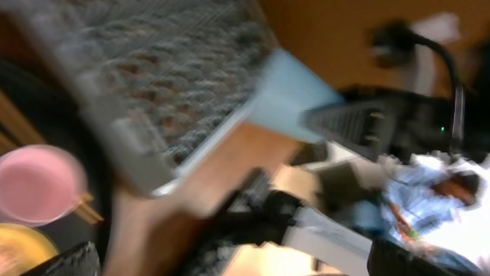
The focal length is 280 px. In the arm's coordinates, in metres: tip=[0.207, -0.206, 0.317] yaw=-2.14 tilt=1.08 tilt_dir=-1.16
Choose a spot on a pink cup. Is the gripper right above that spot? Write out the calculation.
Pink cup: at (32, 183)
Where the gripper would land: (25, 257)
Gap right in the picture ≈ -0.018 m, after correcting for the viewing angle (in raw pixels, the point is right of the landing spot)
Gap up in the picture ≈ 0.071 m
Picture right, in the arm's axes = (cos(yaw), sin(yaw)) = (cos(-2.14), sin(-2.14)) = (-0.539, -0.842)
Picture up, in the arm's axes = (-sin(yaw), cos(yaw)) = (0.842, -0.539)
Move = gap right × picture right + gap up × picture up = -0.018 × (-0.539, -0.842) + 0.071 × (0.842, -0.539) = (0.069, -0.023) m
Goal = tip + move = (0.207, -0.206) + (0.069, -0.023) = (0.276, -0.229) m
Distance to move = √(0.069² + (-0.023)²) = 0.073 m
Lined up (within 0.02 m)? 0.073 ≥ 0.02, so no
